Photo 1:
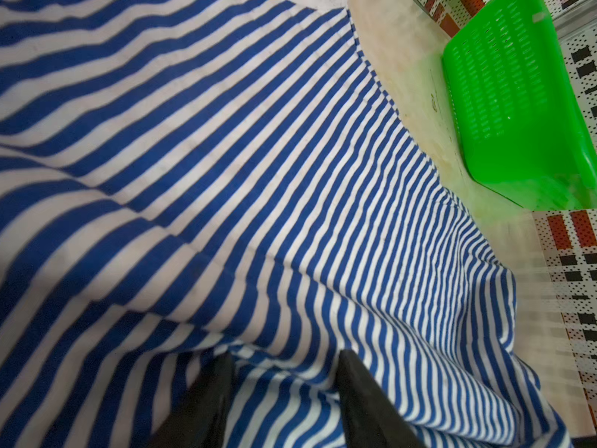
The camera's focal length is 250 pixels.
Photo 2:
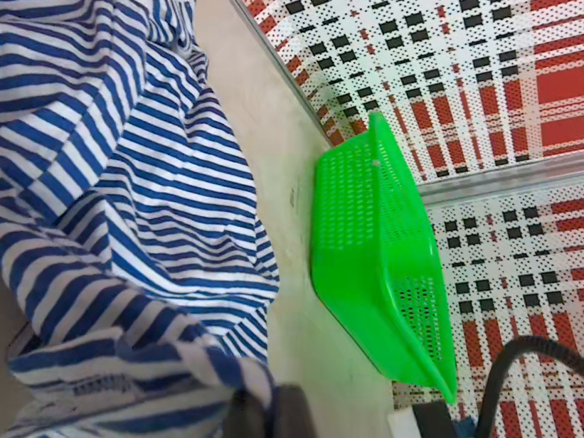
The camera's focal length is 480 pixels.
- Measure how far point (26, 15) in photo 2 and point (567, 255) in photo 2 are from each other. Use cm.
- 85.7 cm.
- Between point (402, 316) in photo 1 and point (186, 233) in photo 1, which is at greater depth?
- Point (402, 316) in photo 1.
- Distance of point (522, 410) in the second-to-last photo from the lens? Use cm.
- 20.1 cm.
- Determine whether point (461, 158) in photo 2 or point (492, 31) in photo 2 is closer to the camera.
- Point (492, 31) in photo 2.
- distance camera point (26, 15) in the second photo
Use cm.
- 23.8 cm.
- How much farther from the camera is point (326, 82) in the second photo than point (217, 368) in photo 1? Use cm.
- 63.7 cm.
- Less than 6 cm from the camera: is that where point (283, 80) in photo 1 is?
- No.
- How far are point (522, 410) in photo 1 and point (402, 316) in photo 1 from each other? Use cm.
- 12.5 cm.
